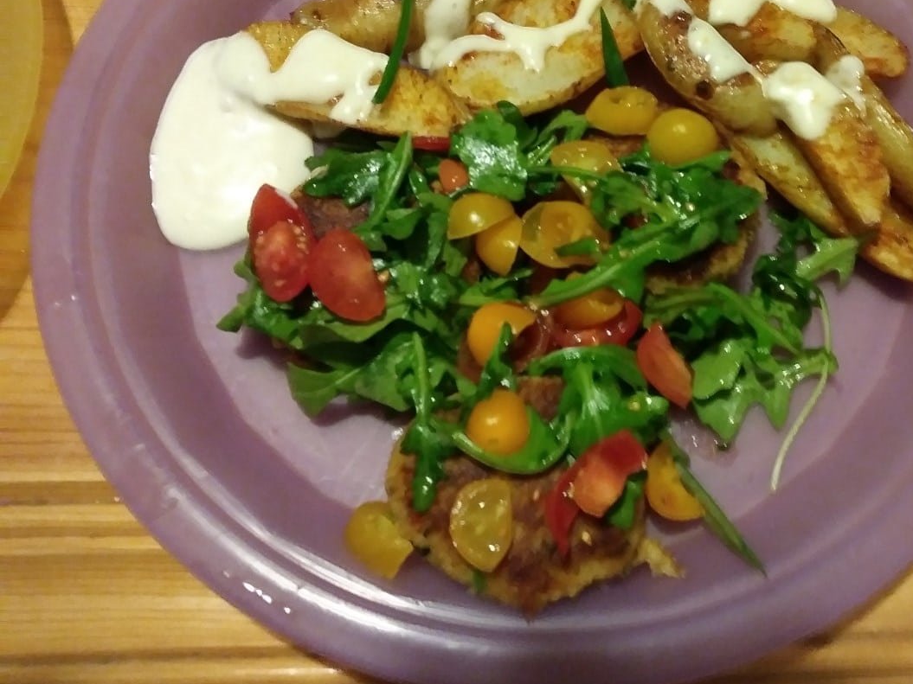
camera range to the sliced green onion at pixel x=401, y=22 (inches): 12
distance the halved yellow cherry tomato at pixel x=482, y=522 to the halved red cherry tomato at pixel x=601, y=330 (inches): 2
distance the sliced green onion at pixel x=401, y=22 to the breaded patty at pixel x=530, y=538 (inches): 5
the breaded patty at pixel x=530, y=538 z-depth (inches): 11
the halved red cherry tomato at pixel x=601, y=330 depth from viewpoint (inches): 12
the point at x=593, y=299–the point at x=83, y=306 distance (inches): 5
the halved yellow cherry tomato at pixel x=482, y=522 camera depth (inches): 11
